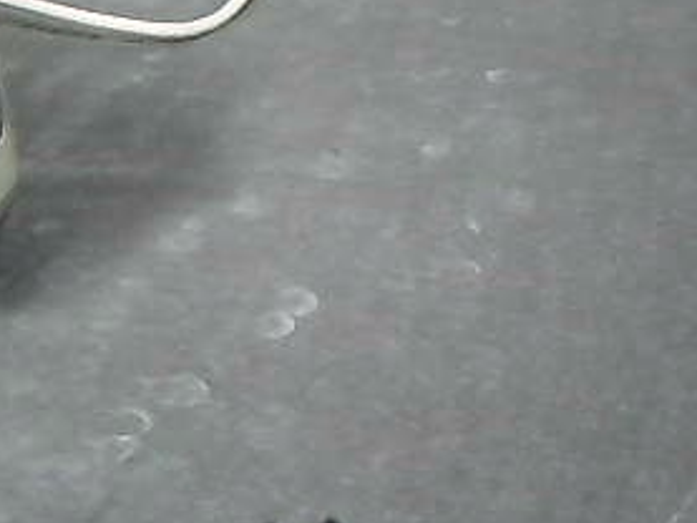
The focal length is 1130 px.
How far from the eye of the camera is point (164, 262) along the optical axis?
399mm

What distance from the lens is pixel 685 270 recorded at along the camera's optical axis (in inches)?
15.71

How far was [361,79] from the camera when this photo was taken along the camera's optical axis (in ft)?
1.774

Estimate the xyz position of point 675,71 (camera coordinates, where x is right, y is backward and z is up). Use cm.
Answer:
(15.4, -54.7, 9.0)

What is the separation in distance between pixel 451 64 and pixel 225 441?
292 mm

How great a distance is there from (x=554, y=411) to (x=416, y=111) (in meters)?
0.211

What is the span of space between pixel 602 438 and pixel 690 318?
72 mm

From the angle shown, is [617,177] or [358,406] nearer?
[358,406]

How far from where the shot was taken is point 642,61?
560 mm

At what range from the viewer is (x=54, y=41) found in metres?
0.581

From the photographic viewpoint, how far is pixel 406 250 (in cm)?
41.0

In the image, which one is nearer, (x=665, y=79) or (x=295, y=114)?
(x=295, y=114)

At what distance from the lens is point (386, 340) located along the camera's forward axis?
36.2 cm

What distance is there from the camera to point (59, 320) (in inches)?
14.51

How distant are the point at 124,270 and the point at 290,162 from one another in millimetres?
101

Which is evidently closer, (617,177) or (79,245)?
(79,245)

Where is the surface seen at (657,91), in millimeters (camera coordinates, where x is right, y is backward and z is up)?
(141, -530, 78)

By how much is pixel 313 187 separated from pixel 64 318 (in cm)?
12.3

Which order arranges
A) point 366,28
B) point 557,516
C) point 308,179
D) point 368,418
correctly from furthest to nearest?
1. point 366,28
2. point 308,179
3. point 368,418
4. point 557,516

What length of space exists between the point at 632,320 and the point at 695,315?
21 millimetres

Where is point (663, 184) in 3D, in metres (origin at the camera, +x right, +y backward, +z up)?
(0.123, -0.452, 0.030)

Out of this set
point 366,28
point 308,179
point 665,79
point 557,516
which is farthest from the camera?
point 366,28

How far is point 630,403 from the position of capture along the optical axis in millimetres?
336
